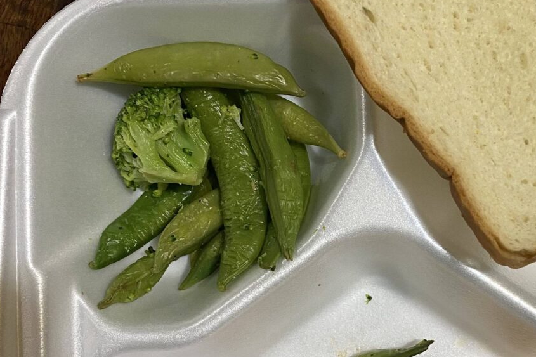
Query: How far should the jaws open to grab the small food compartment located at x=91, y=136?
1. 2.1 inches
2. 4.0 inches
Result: 2
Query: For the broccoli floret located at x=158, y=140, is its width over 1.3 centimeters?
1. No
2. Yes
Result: 2
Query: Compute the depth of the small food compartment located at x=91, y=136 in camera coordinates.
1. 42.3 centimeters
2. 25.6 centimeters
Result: 2
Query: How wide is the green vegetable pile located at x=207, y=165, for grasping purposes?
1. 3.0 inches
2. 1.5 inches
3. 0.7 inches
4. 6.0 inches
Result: 1
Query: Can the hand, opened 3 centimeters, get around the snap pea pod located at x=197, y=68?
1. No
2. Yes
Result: 2
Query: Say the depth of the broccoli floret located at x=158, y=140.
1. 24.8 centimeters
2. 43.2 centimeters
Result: 1
